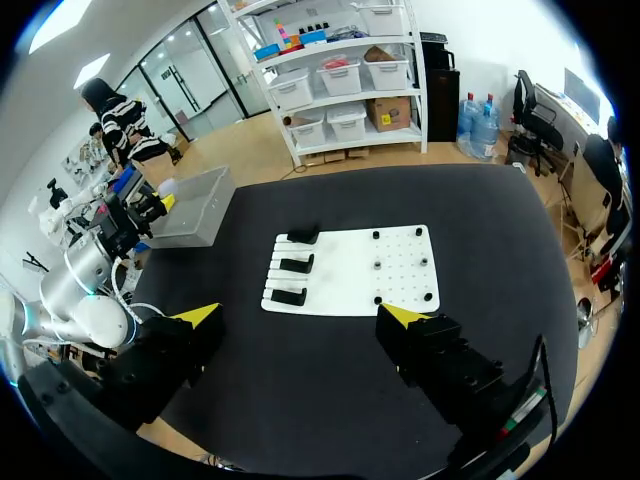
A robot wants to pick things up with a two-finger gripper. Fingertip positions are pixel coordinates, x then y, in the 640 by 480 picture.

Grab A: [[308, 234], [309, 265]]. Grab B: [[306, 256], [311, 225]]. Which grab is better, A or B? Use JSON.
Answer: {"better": "B", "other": "blocked"}

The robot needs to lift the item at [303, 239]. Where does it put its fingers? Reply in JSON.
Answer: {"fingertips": [[285, 242], [327, 235]]}

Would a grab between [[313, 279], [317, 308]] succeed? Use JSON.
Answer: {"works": false, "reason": "misses"}

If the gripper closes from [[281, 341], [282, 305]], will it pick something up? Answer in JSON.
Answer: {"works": false, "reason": "finger_hits_object"}

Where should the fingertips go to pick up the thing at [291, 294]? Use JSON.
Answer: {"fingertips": [[290, 312], [292, 288]]}

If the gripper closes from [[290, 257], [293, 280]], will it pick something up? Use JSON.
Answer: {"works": true}

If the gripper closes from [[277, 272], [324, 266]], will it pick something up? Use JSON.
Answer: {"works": true}

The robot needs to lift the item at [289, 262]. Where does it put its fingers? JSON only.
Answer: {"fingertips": [[298, 279], [301, 258]]}

